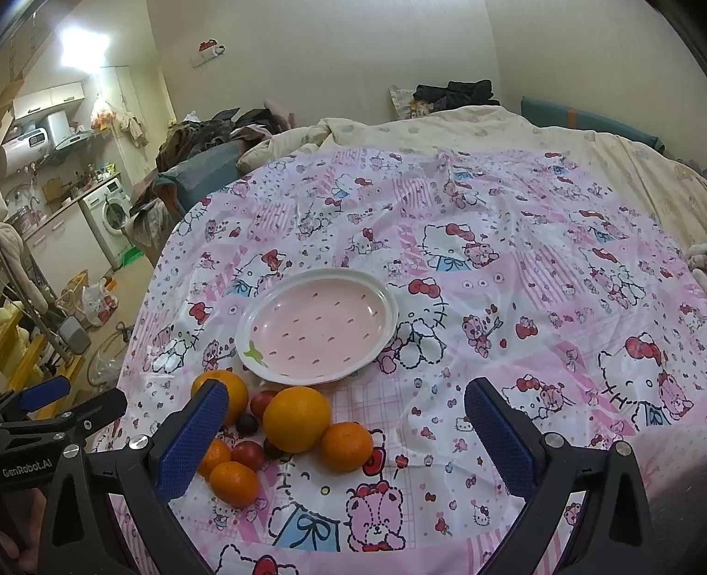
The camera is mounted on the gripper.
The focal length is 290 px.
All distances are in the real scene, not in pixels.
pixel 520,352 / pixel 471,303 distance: 8.5 centimeters
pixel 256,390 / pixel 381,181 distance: 50.2 centimeters
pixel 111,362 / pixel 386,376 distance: 144.6 centimeters
